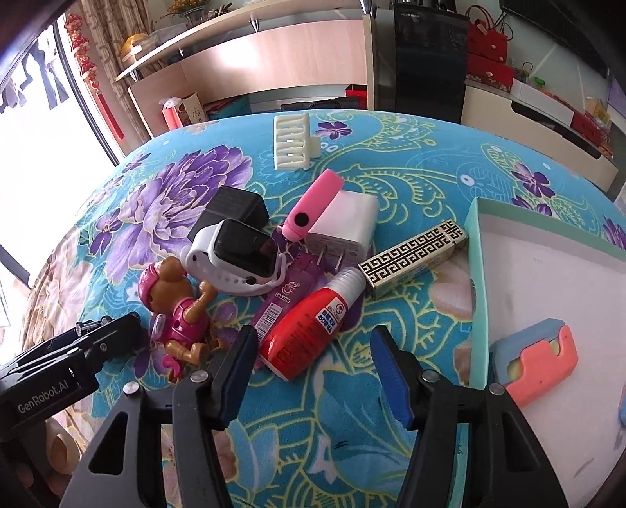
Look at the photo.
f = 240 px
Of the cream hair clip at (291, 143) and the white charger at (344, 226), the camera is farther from the cream hair clip.
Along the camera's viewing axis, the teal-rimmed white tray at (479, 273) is 109 mm out.
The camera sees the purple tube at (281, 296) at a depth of 141 mm.
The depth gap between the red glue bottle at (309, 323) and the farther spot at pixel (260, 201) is 49 mm.
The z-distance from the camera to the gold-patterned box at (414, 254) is 138 mm.
